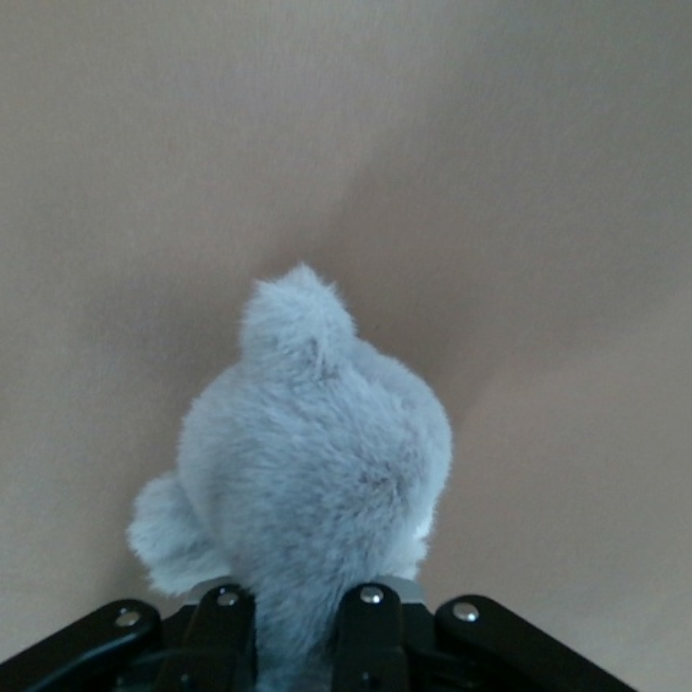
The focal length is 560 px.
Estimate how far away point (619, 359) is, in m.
0.199
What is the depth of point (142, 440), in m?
0.198
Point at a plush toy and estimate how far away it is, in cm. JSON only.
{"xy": [303, 489], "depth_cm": 11.3}
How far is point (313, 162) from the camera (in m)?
0.171
